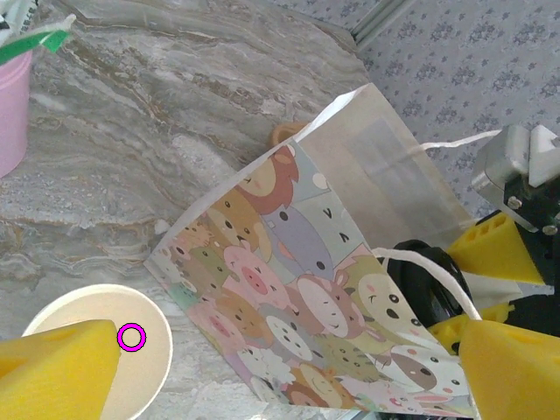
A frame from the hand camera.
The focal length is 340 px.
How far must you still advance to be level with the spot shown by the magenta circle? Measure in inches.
The fingertips would come level with the spot shown by the magenta circle after a forward move of 4.7 inches.
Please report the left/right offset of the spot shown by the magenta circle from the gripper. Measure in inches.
Taken left-right from the claw, the spot shown by the magenta circle is located 4.6 inches to the left.
